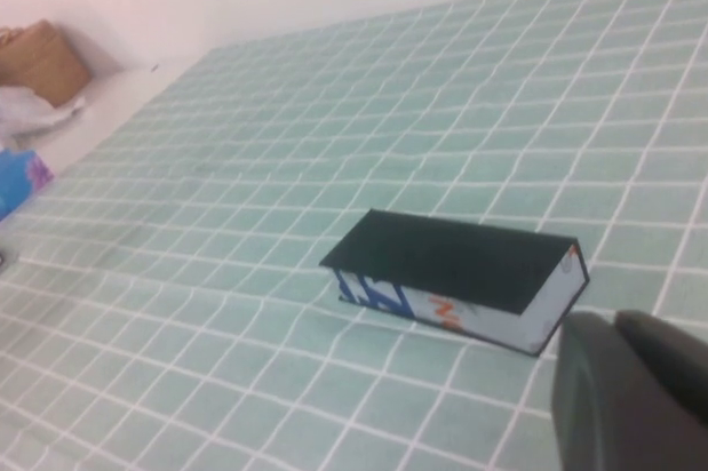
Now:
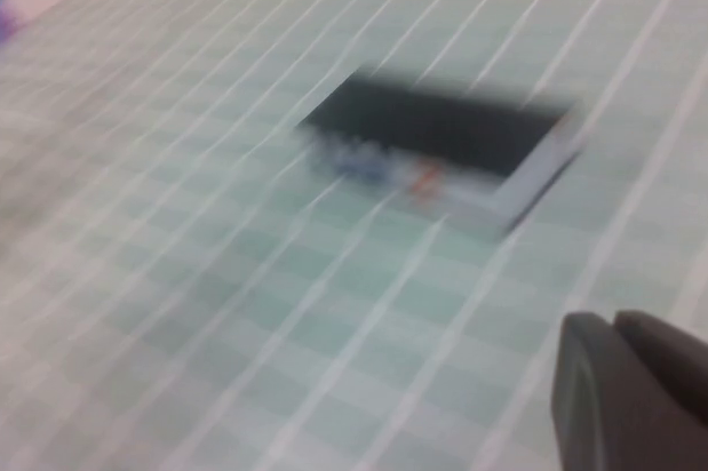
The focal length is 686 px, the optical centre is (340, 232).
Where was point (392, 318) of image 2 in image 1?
[425, 451]
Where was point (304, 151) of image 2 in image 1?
[329, 284]
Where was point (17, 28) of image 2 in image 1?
[49, 179]
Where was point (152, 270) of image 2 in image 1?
[186, 411]
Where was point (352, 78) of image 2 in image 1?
[370, 213]
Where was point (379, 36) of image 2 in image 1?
[390, 172]
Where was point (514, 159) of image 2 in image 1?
[529, 288]
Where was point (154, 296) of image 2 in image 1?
[189, 438]
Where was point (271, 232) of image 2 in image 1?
[300, 367]
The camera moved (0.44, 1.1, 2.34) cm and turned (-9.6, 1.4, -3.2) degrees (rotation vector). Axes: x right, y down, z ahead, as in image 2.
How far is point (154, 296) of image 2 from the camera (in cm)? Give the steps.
Same point in image 1: (189, 438)
Lens distortion: small
Corrected for the turn = (189, 438) rotated by (9.6, -1.4, 3.2) degrees = (169, 310)
Disparity in x = 169 - 154 = 15 px
Pixels from centre = 169 - 340 = -171 px
Depth = (focal length × move right - pixels from centre × move ahead) / disparity = (686 × 0.44 - (-171) × 2.34) / 15 = (301.84 - (-400.14)) / 15 = 701.98 / 15 = 46.8 cm
